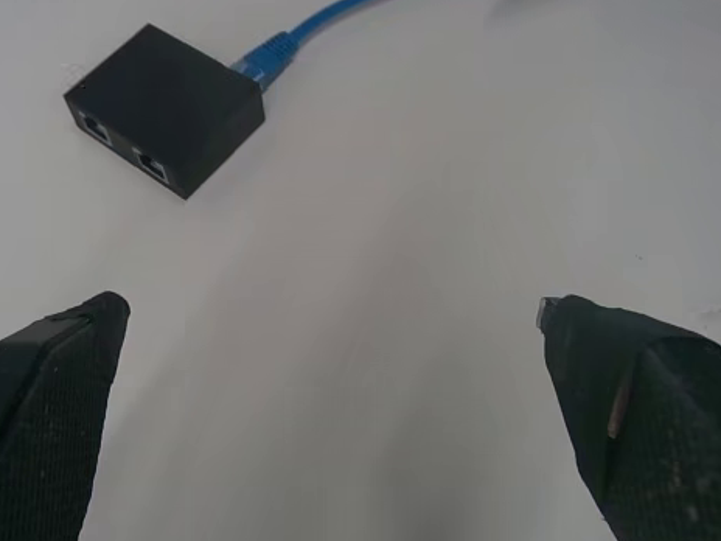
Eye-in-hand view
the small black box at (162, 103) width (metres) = 0.056
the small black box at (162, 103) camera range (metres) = 0.207
